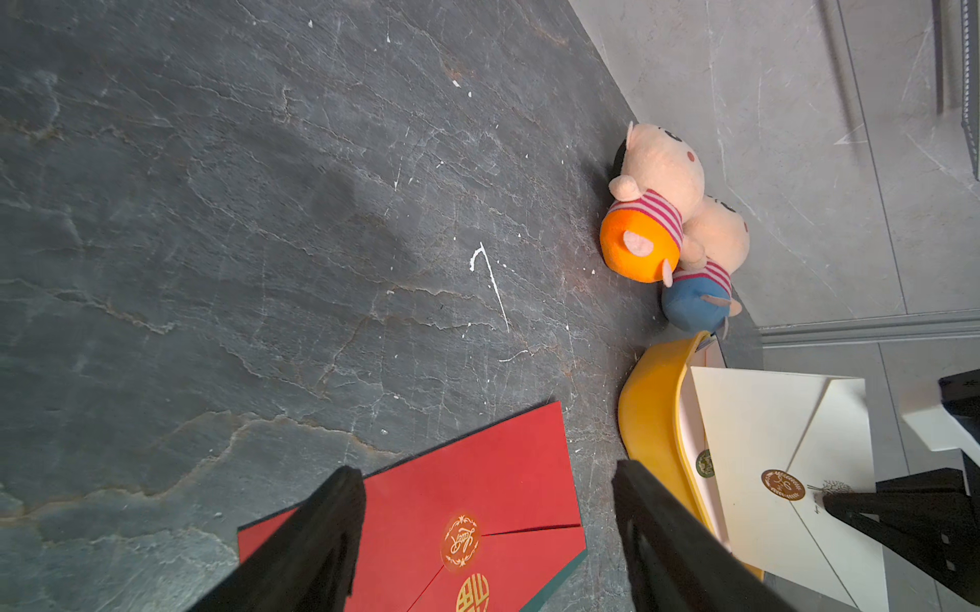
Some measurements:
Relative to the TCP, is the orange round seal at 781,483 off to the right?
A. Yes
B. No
A. Yes
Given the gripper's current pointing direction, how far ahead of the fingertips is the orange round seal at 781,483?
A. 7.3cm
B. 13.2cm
B. 13.2cm
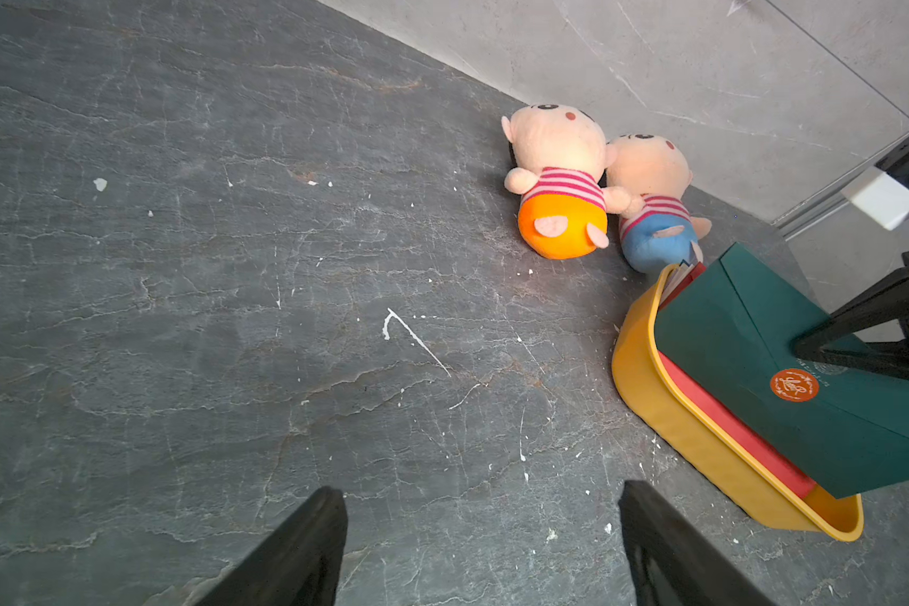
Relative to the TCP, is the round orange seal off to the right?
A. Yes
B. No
A. Yes
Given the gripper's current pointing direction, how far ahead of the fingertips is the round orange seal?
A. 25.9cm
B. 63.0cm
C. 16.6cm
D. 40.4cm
C. 16.6cm
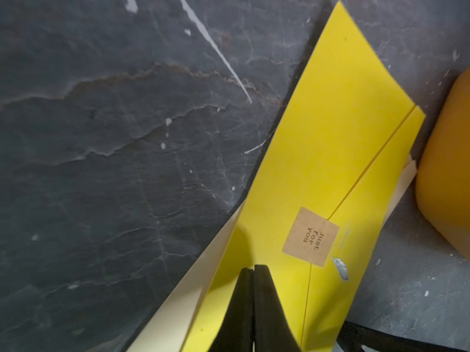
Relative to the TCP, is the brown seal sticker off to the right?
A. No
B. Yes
B. Yes
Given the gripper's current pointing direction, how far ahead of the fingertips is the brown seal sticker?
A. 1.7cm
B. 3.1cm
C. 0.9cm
B. 3.1cm
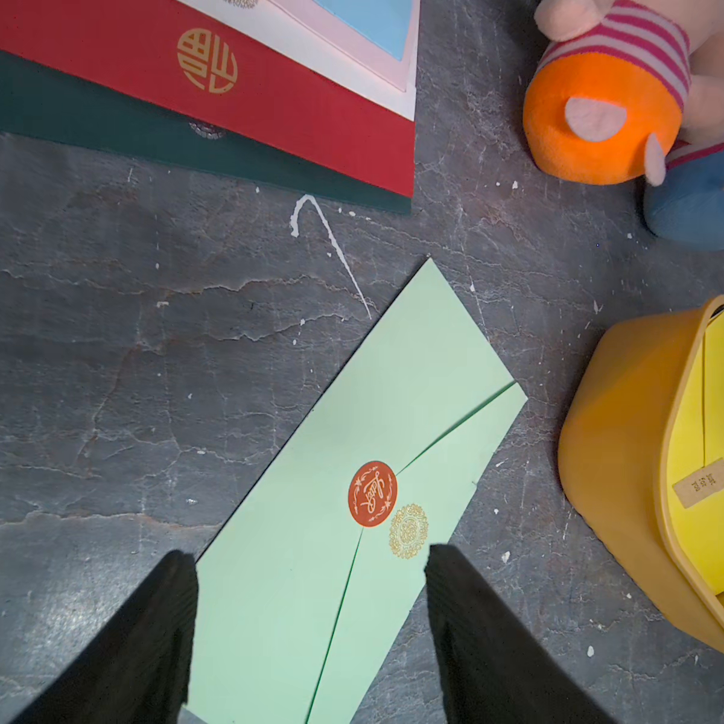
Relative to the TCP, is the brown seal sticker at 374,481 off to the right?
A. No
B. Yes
B. Yes
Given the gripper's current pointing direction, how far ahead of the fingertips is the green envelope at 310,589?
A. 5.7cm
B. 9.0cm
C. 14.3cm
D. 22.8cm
A. 5.7cm
